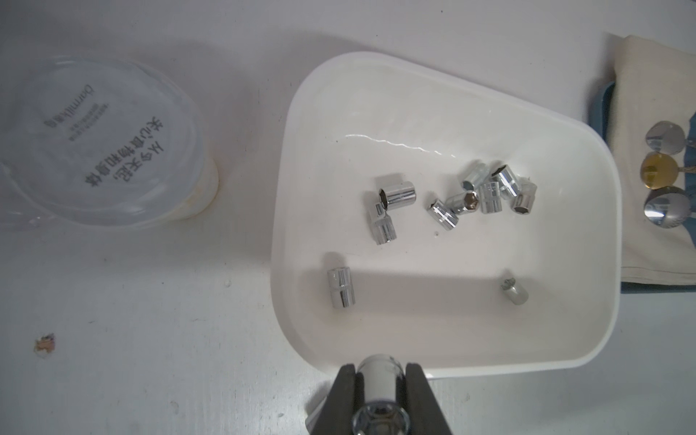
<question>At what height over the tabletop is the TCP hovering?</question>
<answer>Approx. 3.9 in.</answer>
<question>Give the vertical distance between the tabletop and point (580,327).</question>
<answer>Approx. 2.0 in.</answer>
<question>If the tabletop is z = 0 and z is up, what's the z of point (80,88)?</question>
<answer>Approx. 2.4 in.</answer>
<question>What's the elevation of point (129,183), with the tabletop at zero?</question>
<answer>Approx. 2.3 in.</answer>
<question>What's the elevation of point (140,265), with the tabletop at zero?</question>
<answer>Approx. 0.0 in.</answer>
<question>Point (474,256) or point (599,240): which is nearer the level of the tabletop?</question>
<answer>Point (474,256).</answer>
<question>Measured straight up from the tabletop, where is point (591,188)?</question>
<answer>Approx. 2.0 in.</answer>
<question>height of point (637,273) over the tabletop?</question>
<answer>Approx. 0.8 in.</answer>
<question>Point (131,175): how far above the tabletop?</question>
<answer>Approx. 2.3 in.</answer>
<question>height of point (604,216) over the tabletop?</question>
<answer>Approx. 2.3 in.</answer>
